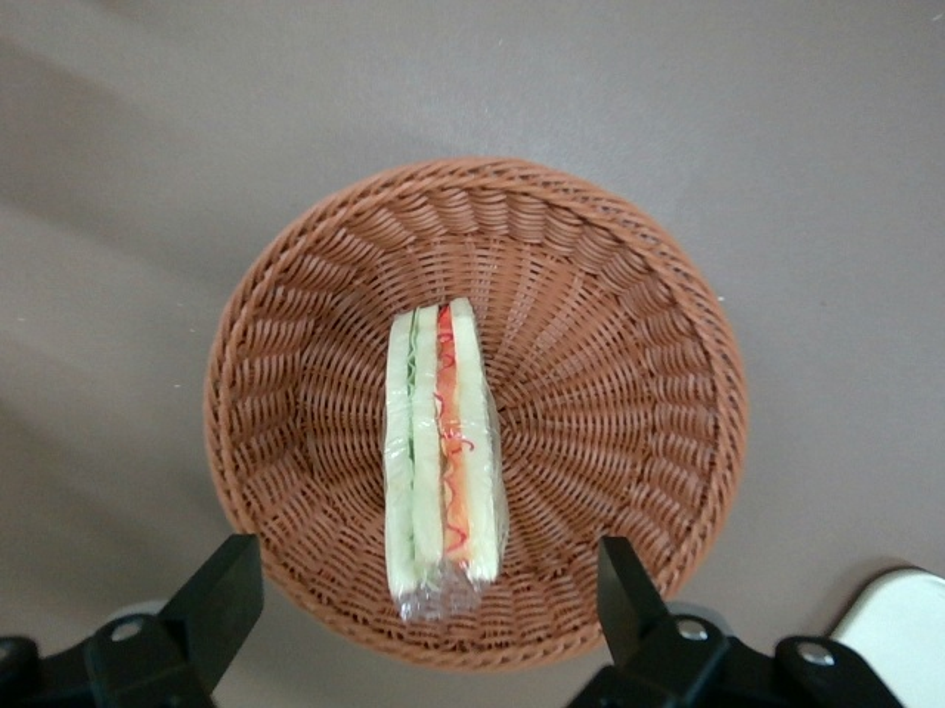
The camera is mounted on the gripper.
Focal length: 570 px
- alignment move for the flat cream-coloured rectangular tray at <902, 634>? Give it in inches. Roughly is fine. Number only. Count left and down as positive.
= (-12, 7)
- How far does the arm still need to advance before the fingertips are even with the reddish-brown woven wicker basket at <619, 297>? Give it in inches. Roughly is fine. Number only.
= 7
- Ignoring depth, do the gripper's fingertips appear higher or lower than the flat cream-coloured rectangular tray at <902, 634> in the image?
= higher
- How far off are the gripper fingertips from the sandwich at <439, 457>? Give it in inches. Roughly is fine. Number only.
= 4
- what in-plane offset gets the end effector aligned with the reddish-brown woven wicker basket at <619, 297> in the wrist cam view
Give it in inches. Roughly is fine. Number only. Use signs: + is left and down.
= (-4, -2)
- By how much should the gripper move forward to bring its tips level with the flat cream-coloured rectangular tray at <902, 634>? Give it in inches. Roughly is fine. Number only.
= 8
